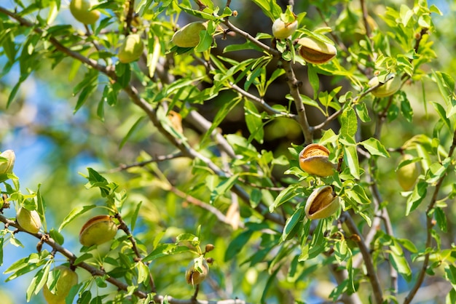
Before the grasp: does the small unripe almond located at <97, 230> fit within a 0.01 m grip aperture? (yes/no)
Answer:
No
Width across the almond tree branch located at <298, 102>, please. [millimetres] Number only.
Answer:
7
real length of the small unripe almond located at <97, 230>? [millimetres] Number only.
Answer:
37
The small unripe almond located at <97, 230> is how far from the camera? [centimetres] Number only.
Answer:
83.2
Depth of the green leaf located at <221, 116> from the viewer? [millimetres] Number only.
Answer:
893
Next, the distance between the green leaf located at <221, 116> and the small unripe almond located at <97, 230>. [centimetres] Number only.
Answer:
17.2
